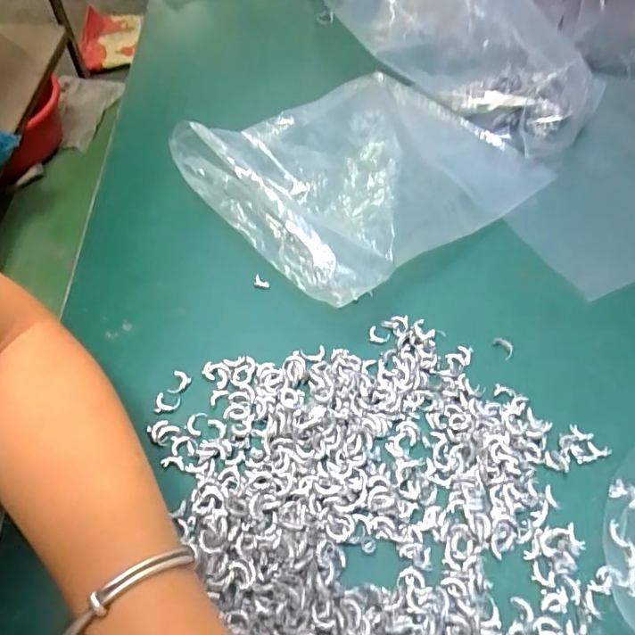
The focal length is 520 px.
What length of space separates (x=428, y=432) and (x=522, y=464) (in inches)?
2.20

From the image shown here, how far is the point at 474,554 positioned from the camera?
0.280 meters

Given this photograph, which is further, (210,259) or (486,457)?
(210,259)

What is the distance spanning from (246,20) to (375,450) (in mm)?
636

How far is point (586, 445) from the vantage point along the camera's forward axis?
1.048 ft

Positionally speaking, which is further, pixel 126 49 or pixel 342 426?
pixel 126 49

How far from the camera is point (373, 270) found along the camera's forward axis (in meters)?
0.347

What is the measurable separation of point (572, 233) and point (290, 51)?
1.459 ft

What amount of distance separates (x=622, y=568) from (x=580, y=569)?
2.3cm

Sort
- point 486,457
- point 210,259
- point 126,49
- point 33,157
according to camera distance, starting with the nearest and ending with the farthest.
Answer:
point 486,457 → point 210,259 → point 33,157 → point 126,49

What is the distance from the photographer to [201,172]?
0.412 meters

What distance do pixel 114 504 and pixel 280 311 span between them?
19.0cm

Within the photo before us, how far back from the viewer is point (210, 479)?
0.301 meters

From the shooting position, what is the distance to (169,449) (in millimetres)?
311

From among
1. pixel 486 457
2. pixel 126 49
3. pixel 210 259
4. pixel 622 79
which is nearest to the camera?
pixel 486 457

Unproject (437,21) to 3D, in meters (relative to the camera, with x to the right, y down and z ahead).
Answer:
(0.129, -0.319, 0.564)

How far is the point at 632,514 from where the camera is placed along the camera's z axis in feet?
0.955

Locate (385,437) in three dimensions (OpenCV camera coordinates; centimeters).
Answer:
(4.2, 7.3, 31.9)

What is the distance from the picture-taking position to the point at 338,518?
0.930ft

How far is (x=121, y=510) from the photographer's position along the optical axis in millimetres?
216

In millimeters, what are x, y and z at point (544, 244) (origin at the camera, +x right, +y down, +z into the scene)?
(187, -60, 430)

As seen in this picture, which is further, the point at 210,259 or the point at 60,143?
the point at 60,143

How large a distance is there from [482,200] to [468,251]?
63mm
